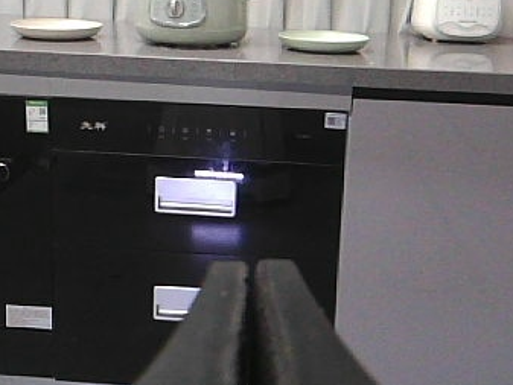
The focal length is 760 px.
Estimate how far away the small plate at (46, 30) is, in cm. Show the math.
Actual span: about 19.5 cm
Endpoints: (14, 30), (101, 30)
Span in the image = 101 - 14 = 87 px
Distance from the camera = focal length * actual span / span in the image = 760 * 19.5 / 87 = 170.3 cm
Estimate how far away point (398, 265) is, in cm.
153.5
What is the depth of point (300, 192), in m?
1.511
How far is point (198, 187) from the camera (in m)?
1.525
